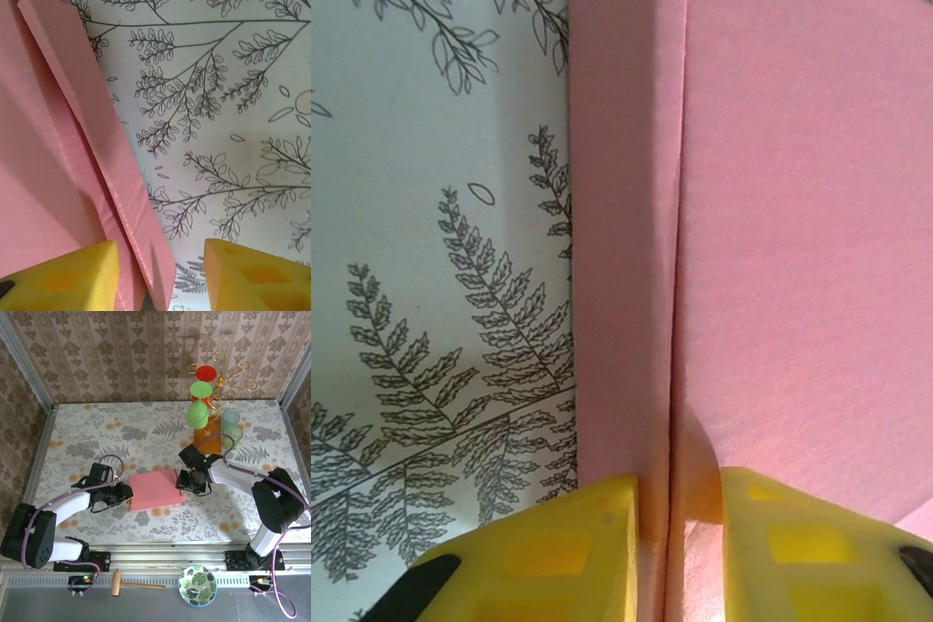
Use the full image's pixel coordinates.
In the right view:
In the wrist camera image, what side-to-side and up-down translation aligns the tool tip with the paper box located at (858, 261)?
right by 4.1cm, up by 3.3cm
In the direction the gripper is pointing, how far off is the paper box located at (858, 261)?
approx. 3.7cm
